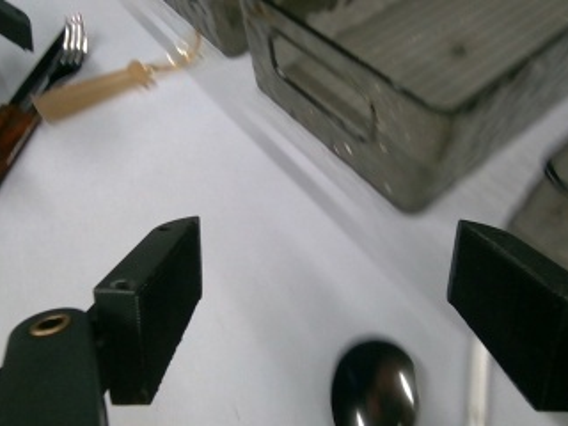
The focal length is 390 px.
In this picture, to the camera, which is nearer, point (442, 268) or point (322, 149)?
point (442, 268)

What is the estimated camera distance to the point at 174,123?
0.27m

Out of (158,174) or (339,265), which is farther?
(158,174)

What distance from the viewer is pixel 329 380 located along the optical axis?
0.17 metres

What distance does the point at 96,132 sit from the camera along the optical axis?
0.886 ft

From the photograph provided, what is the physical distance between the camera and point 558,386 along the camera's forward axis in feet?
0.22

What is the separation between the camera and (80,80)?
0.30 metres

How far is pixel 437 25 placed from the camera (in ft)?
0.95

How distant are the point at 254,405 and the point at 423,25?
0.28m

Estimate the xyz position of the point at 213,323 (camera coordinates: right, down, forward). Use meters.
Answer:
(-0.034, 0.054, 0.188)

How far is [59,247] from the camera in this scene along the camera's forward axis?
8.76 inches

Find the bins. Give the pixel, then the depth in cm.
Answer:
(373, 114), 17.6 cm

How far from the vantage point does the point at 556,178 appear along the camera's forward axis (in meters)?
0.12

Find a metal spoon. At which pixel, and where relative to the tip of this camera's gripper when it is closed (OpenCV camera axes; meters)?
[377,387], offset (0.027, 0.062, 0.039)

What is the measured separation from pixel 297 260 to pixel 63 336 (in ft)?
0.48

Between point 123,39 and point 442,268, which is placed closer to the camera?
point 442,268

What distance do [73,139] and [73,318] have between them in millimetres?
242

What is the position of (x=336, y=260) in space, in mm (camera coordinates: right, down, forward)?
(27, 24, 199)

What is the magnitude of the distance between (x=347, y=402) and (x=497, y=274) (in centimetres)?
9.6
